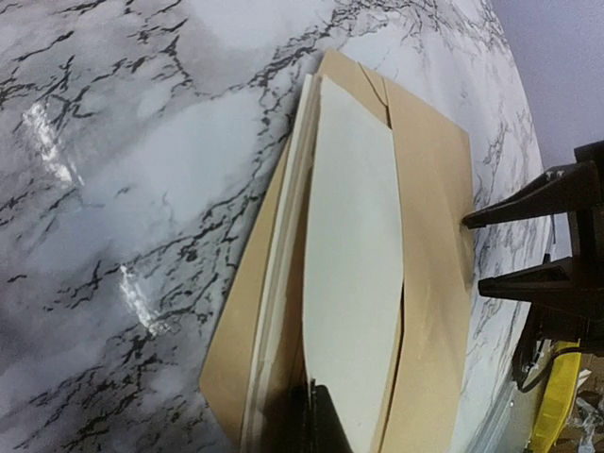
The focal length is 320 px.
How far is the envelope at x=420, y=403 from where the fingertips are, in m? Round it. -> 0.09 m
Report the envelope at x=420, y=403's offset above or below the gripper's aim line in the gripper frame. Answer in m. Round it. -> down: 0.06 m
